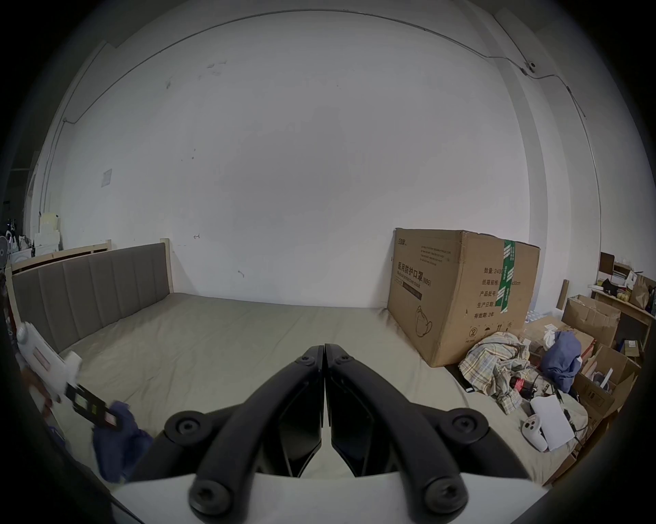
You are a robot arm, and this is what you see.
Q: The spot at (376, 296) from the spot at (193, 169), distance (centimetres)? Tell me briefly.
A: Around 148.0 cm, point to point.
Q: The spot at (181, 240) from the spot at (449, 384), distance (centimetres)? Tell me briefly.
A: Around 162.4 cm, point to point.
Q: The spot at (395, 198) from the spot at (275, 388), distance (centimetres)? Tell me briefly.
A: Around 118.0 cm, point to point.
Q: What's the camera depth reading for the spot at (181, 240) (centimetres)? Tell me briefly.
A: 108.3 cm, roughly.
Q: depth from camera for the spot at (188, 203)
In centimetres, please. Answer in a sentence.
A: The camera is 104.4 cm from the spot at (188, 203).
